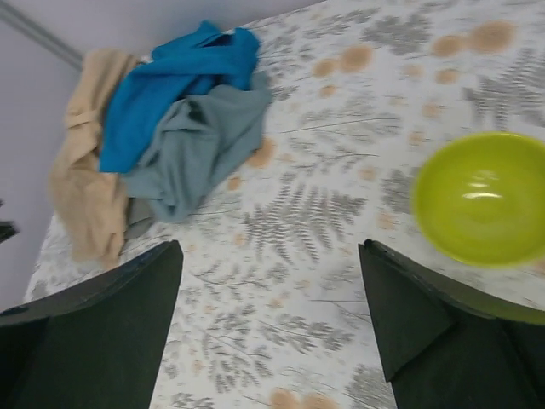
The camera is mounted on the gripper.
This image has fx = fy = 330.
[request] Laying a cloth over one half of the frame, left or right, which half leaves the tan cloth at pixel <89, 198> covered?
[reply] left
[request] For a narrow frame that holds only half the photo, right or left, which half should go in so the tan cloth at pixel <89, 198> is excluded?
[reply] right
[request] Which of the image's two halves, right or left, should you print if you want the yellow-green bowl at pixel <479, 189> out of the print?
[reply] left
